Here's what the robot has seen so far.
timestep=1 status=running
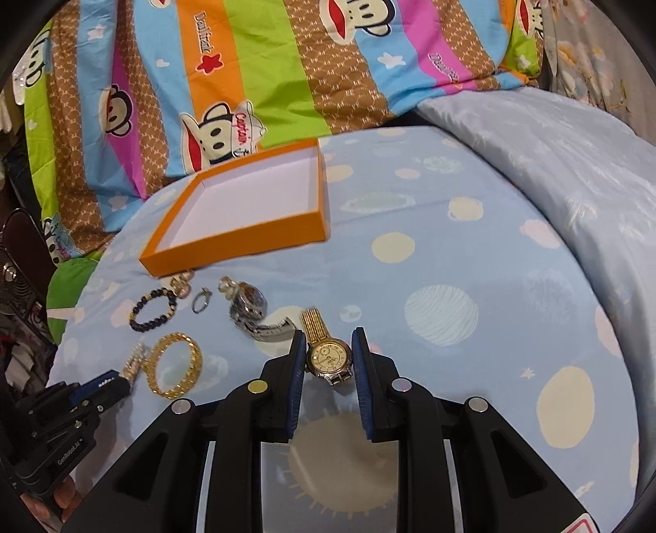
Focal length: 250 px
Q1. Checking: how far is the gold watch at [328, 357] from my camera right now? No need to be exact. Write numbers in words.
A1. one hundred fifteen millimetres

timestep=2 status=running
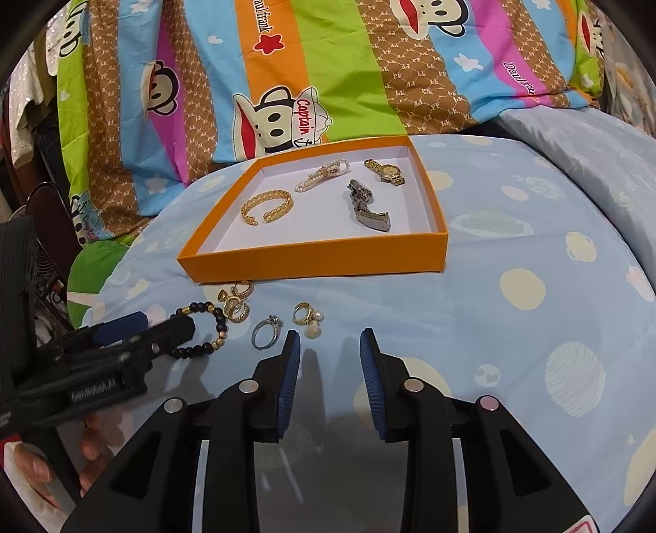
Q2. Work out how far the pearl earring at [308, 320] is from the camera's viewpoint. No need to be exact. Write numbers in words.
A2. one hundred fifty-five millimetres

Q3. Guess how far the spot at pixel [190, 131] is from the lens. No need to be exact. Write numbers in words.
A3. five hundred nine millimetres

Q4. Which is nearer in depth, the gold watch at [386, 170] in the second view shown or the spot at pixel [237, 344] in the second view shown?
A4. the spot at pixel [237, 344] in the second view shown

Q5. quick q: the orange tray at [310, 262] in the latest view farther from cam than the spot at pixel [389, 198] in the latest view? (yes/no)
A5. no

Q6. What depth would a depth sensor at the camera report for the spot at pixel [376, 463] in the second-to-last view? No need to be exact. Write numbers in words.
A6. one hundred three millimetres

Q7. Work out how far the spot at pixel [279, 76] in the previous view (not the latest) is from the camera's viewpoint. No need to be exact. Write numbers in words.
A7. four hundred twenty-nine millimetres

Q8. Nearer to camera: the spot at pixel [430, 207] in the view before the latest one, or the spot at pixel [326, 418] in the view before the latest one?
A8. the spot at pixel [326, 418] in the view before the latest one

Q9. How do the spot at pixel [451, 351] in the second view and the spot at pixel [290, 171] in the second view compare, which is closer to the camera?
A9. the spot at pixel [451, 351] in the second view

